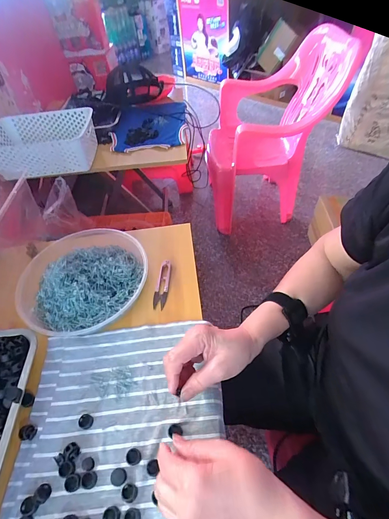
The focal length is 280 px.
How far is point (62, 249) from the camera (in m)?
0.454
